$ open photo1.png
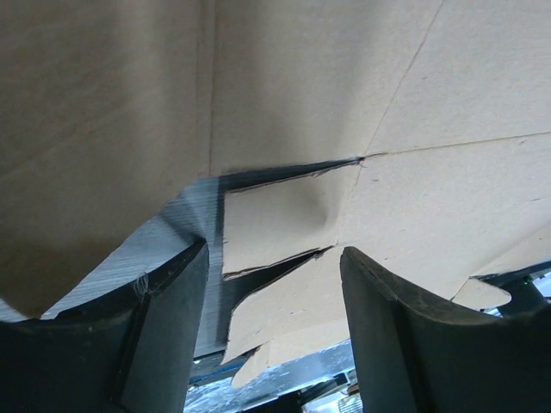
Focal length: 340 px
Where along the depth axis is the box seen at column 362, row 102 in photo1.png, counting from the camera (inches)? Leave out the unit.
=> 4.2
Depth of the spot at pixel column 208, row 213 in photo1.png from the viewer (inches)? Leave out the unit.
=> 5.2
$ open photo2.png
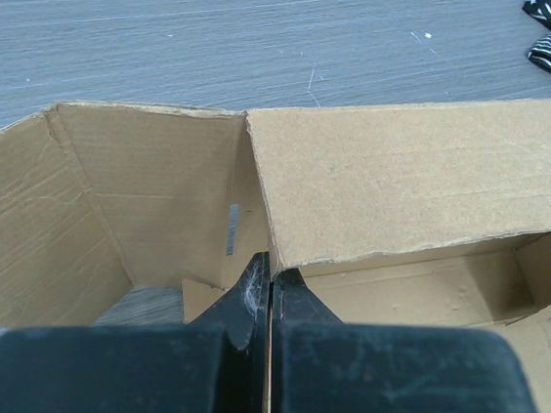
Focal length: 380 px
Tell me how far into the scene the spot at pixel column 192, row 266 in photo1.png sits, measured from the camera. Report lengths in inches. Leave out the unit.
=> 4.7
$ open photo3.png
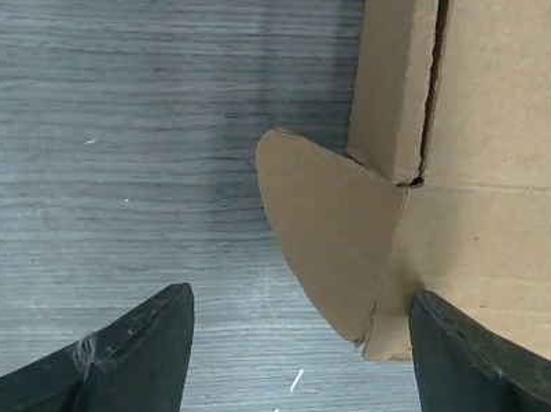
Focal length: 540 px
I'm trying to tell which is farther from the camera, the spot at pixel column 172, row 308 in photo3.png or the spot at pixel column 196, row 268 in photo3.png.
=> spot at pixel column 196, row 268 in photo3.png
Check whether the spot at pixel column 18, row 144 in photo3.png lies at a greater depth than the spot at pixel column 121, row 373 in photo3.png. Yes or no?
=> yes
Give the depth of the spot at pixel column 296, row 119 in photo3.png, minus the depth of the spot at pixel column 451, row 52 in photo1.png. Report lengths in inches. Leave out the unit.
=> 3.1
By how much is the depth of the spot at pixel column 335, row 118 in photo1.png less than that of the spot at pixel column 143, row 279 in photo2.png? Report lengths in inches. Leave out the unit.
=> 6.0
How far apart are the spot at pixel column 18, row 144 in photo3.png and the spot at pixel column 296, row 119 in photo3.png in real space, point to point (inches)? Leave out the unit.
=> 3.5
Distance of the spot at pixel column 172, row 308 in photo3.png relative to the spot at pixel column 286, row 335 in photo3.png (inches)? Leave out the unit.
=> 3.3
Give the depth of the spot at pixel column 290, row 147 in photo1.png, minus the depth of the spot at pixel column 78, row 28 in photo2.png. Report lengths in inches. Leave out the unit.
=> -9.8
